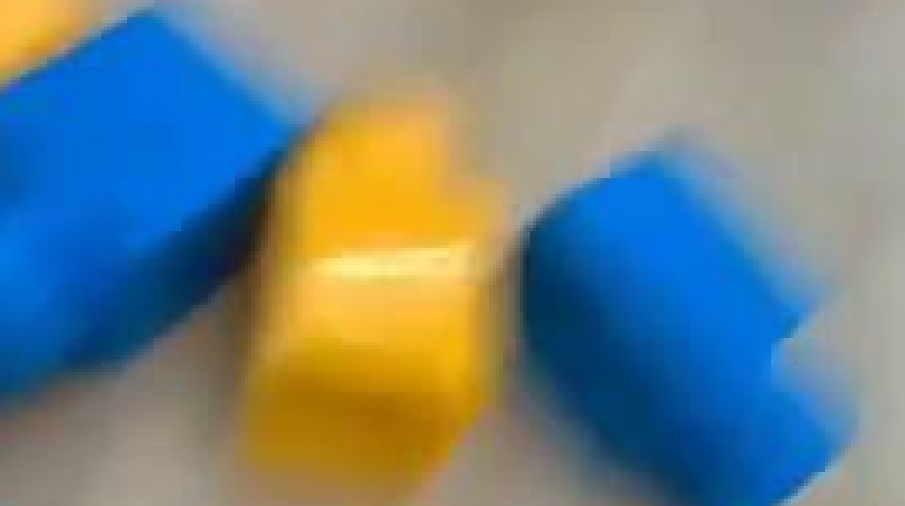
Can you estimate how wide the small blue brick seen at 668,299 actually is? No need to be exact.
6 centimeters.
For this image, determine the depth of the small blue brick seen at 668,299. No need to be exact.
16 centimeters.
